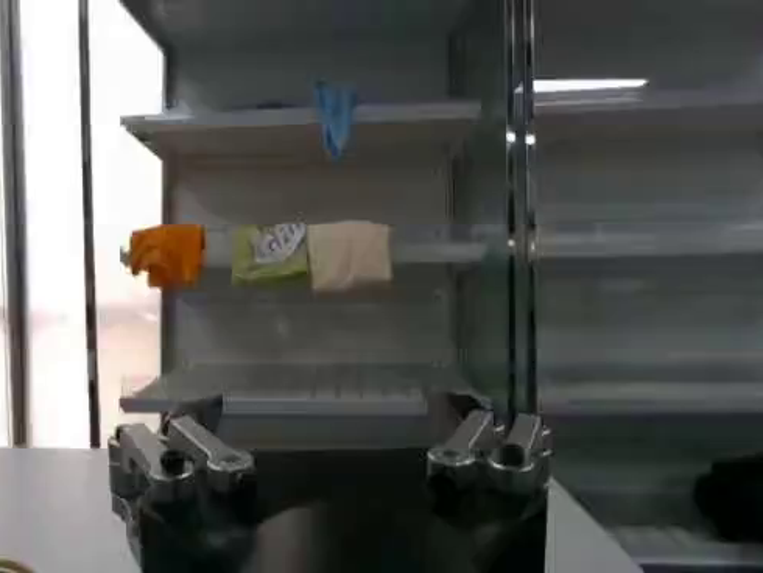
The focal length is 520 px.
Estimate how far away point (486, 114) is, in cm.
121.1
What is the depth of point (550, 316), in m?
1.524
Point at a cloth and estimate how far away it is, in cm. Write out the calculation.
Location: (349, 243)
Endpoints: (310, 258), (388, 252)
Size in the image = sqrt((388 - 310)**2 + (258 - 252)**2) = 78 px
Real size ~ 18.4 cm
Depth = focal length * real size / size in the image = 520 * 18.4 / 78 = 122.7 cm
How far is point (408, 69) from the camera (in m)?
1.605
